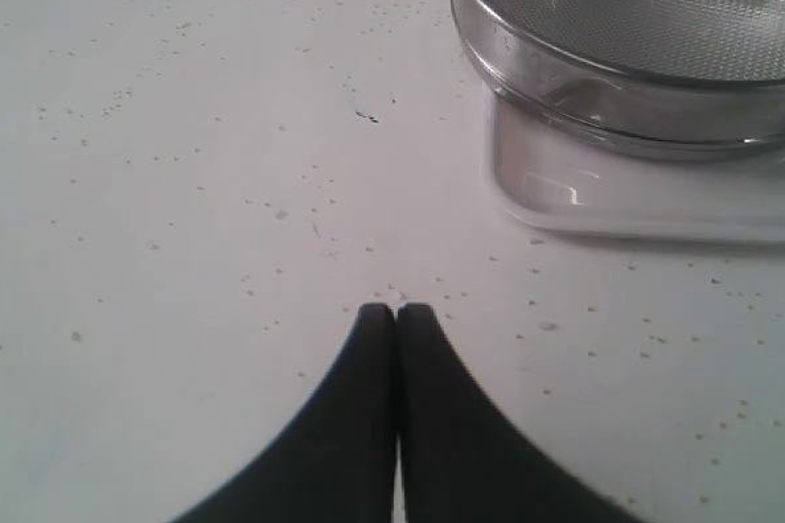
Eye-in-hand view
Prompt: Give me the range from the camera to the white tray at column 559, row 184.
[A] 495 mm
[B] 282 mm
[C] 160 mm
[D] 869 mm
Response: [B]

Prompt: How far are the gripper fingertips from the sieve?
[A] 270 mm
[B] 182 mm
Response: [A]

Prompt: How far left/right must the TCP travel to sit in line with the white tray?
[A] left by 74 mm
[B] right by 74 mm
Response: [B]

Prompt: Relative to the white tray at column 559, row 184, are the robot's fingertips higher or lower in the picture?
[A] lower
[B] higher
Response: [A]

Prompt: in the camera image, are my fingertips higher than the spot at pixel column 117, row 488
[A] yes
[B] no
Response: [A]

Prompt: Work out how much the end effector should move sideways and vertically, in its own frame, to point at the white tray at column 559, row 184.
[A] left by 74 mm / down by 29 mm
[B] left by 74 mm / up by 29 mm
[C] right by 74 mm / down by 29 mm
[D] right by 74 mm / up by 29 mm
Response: [C]

